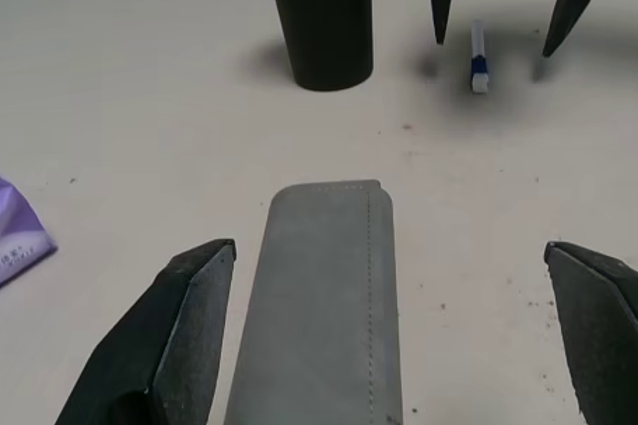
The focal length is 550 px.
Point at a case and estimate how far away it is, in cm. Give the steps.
Location: (322, 322)
Edges: (238, 355), (399, 355)
Size in the image = 399 - 238 = 161 px
True size ≈ 5.6 cm
Distance = focal length * true size / size in the image = 550 * 5.6 / 161 = 19.1 cm
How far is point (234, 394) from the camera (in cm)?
17.9
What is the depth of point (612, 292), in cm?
9.2
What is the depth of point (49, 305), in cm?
25.7
